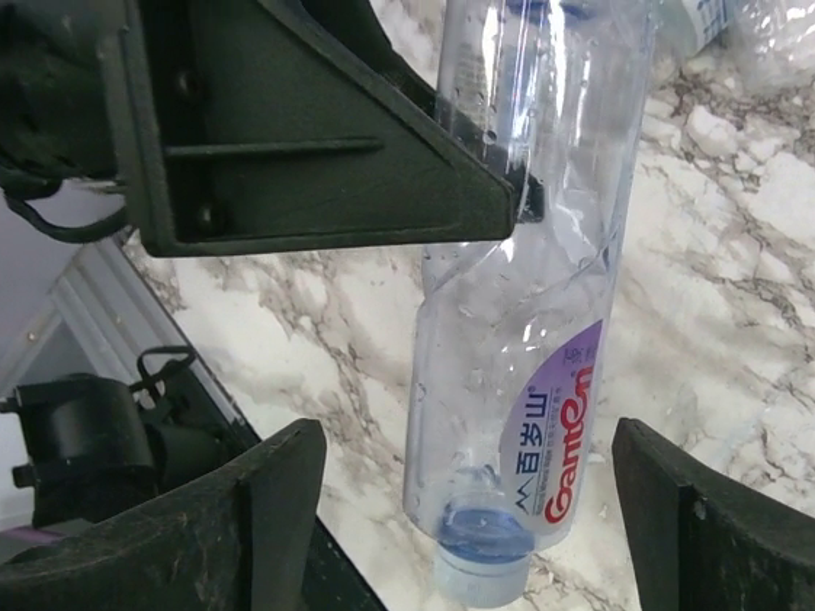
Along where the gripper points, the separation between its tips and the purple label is 0.4 inches.
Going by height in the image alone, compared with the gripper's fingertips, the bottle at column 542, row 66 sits higher.
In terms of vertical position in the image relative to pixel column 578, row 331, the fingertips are further down.
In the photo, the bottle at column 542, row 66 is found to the right of the gripper.
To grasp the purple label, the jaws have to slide right.
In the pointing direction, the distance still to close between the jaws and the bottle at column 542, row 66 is 2.5 inches.
